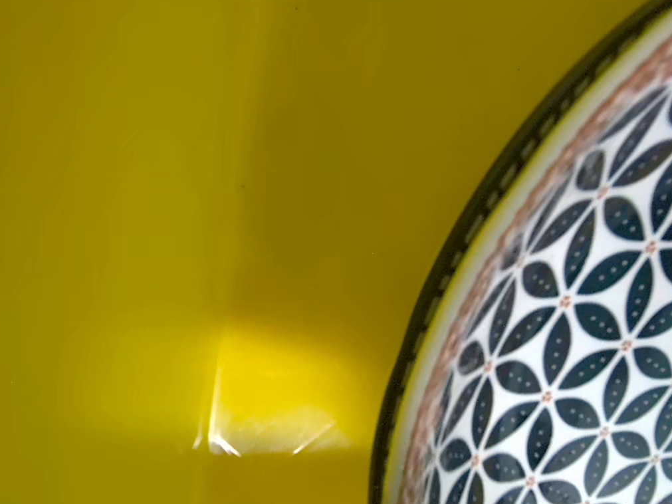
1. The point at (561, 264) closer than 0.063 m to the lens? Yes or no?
no
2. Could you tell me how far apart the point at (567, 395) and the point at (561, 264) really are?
0.039 m
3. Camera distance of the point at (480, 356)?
0.101 m
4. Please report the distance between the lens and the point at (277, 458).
0.124 m
